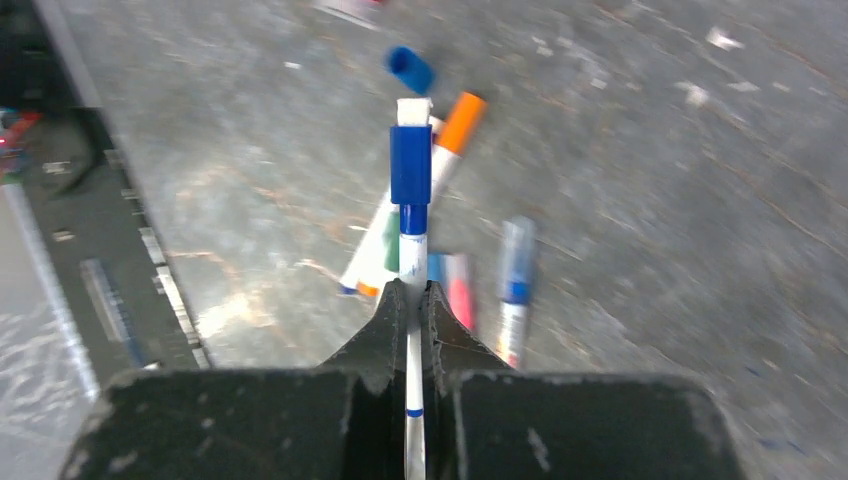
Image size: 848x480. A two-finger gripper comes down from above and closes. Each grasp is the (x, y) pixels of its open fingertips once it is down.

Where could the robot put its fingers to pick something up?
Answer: [[396, 104], [439, 47]]

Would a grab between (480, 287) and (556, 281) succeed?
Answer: Yes

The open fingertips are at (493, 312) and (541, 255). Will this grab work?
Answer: No

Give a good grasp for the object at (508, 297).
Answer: [[484, 285], [550, 292]]

